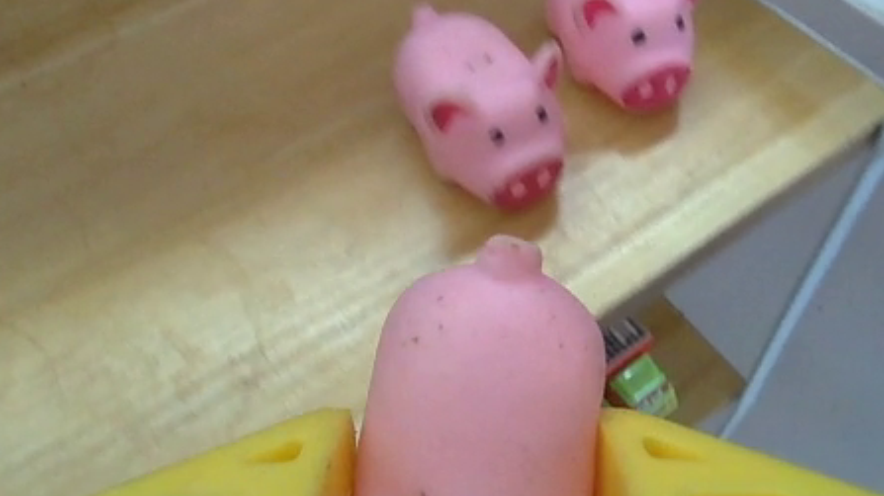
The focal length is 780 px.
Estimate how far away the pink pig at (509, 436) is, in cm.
8.9
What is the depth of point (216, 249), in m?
0.17
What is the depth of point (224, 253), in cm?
17.0
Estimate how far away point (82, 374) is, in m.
0.15
